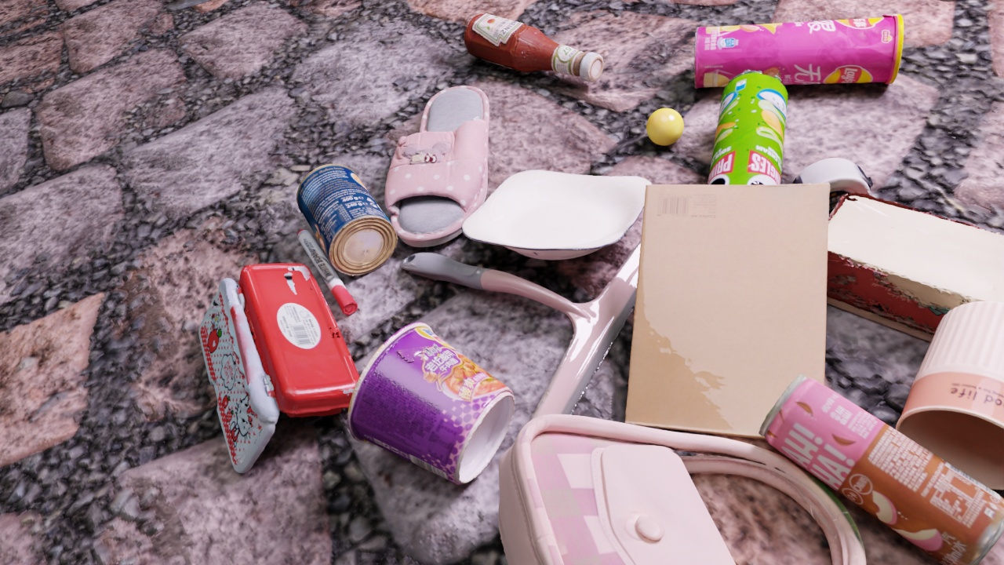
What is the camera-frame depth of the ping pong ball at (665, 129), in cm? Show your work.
Opposite edges: (664, 107), (664, 146)
Actual size parallel to the image plane: about 4.3 cm
Apparent size = 146 - 107 = 39 px
Focal length: about 720 px
Depth = focal length * actual size / apparent size = 720 * 4.3 / 39 = 79.4 cm
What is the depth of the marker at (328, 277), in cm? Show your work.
Opposite edges: (301, 229), (353, 313)
Actual size parallel to the image plane: about 10.5 cm
Apparent size = sqrt((353 - 301)^2 + (313 - 229)^2) = 99 px
Depth = focal length * actual size / apparent size = 720 * 10.5 / 99 = 76.4 cm
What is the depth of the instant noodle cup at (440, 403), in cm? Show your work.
Opposite edges: (360, 373), (503, 436)
Actual size parallel to the image plane: about 12.6 cm
Apparent size = sqrt((503 - 360)^2 + (436 - 373)^2) = 156 px
Depth = focal length * actual size / apparent size = 720 * 12.6 / 156 = 58.2 cm
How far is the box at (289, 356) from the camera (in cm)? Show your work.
Opposite edges: (300, 264), (239, 472)
Actual size parallel to the image plane: about 20.8 cm
Apparent size = sqrt((300 - 239)^2 + (472 - 264)^2) = 217 px
Depth = focal length * actual size / apparent size = 720 * 20.8 / 217 = 69.0 cm
